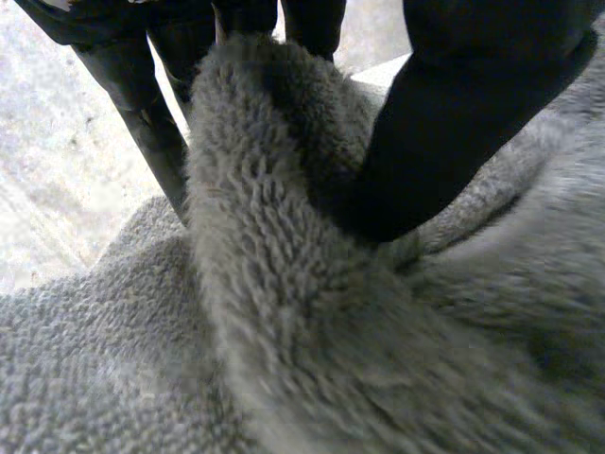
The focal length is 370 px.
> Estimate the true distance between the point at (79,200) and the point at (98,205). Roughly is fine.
25 millimetres
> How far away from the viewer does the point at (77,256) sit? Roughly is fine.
511 millimetres
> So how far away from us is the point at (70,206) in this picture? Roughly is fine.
505 millimetres
